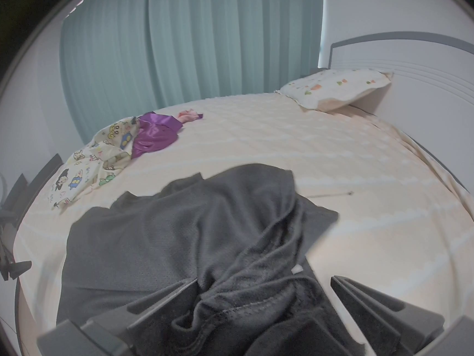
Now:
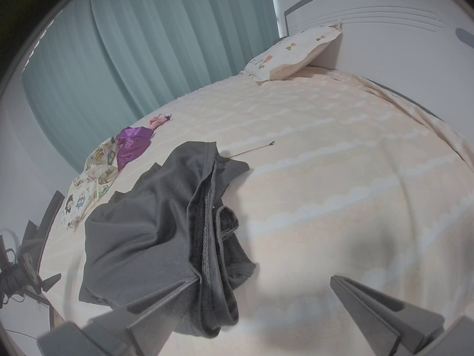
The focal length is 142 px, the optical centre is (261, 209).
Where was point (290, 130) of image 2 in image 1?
[362, 181]
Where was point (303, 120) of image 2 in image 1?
[369, 171]
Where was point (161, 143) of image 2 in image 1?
[195, 143]
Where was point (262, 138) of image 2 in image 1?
[336, 181]
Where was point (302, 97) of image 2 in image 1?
[356, 140]
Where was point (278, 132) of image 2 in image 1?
[351, 179]
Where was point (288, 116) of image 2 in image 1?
[353, 161]
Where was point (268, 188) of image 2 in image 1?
[363, 254]
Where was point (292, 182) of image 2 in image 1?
[382, 250]
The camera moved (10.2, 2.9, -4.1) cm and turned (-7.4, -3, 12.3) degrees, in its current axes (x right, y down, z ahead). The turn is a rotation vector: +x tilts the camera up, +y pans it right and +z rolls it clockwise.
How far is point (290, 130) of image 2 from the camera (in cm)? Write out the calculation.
Same point in image 1: (362, 181)
Lens distortion: too large to triangulate
Estimated depth: about 21.3 cm
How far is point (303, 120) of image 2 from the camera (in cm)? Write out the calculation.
Same point in image 1: (369, 171)
Lens distortion: too large to triangulate
Estimated depth: about 22.5 cm
